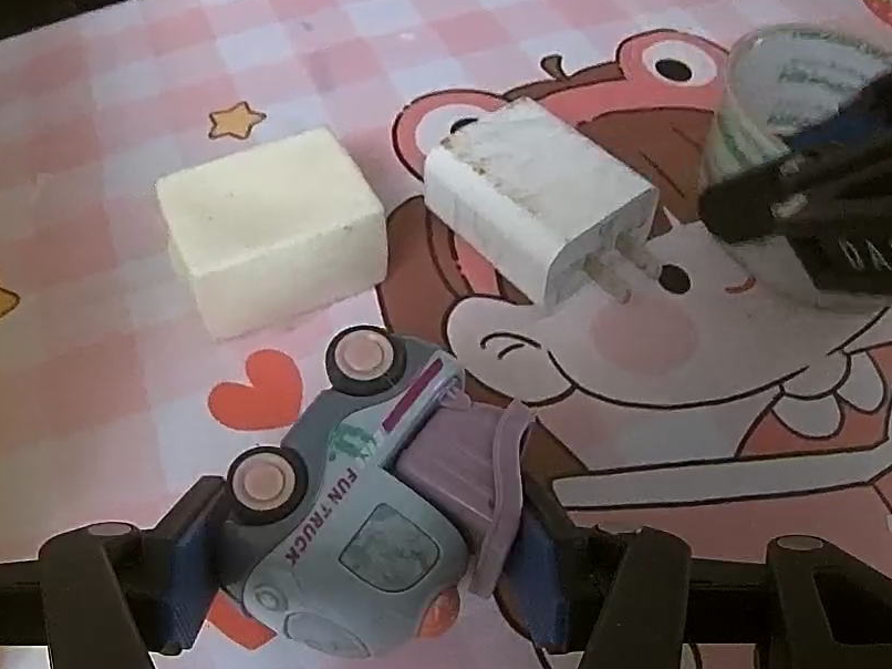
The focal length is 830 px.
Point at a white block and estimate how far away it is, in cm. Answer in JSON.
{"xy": [279, 229], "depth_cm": 20.5}
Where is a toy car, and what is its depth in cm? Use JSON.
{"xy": [353, 534], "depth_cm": 13.0}
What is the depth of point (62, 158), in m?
0.273
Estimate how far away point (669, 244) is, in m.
0.232
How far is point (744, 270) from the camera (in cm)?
22.4
